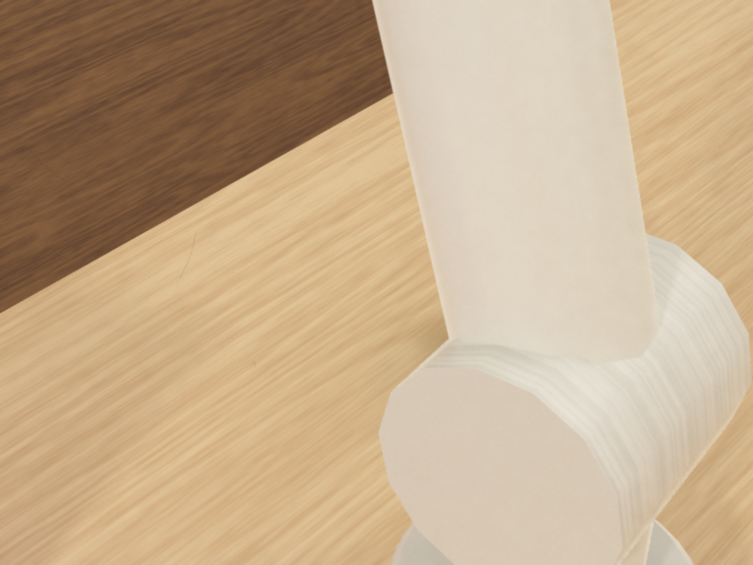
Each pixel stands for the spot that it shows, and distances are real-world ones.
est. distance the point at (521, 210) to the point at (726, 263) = 31.4 cm
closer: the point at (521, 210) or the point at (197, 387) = the point at (521, 210)
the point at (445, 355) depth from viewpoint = 37.2 cm
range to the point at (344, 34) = 114.7 cm
